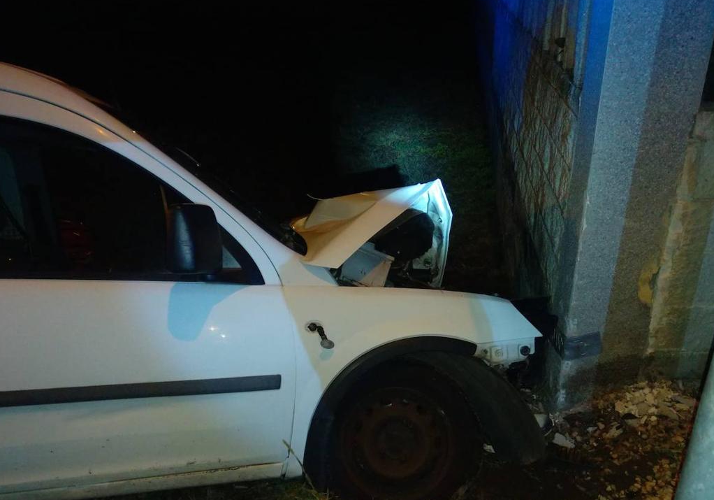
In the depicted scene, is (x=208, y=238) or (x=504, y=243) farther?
(x=504, y=243)

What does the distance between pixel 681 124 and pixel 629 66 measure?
1.34 feet

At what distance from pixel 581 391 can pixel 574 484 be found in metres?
0.59

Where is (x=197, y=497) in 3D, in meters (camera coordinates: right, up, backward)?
(-0.79, -1.22, -3.11)

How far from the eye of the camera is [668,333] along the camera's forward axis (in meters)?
3.55

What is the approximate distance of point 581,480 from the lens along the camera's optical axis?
317 centimetres

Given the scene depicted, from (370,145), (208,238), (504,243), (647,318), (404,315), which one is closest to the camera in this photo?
(208,238)

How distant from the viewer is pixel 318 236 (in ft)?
10.0

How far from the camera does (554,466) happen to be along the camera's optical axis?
10.7 ft

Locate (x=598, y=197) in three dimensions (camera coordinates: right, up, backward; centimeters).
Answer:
(120, 26, -316)

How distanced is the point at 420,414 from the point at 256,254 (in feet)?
3.51

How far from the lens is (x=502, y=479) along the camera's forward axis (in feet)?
10.4

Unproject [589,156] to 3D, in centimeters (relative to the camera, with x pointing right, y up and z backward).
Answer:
(115, 46, -313)

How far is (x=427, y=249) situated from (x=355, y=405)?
3.52 feet

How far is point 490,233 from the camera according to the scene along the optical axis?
591 centimetres

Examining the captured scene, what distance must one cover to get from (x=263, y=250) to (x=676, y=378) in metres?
2.61

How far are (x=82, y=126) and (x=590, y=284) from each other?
252 centimetres

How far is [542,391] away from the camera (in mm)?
3745

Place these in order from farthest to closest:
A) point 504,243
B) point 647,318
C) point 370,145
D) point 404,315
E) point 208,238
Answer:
point 370,145 > point 504,243 > point 647,318 > point 404,315 > point 208,238

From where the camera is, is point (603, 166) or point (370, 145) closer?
point (603, 166)

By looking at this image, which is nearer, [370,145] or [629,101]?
[629,101]

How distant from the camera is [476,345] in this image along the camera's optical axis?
9.38 ft

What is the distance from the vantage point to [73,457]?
2.54m
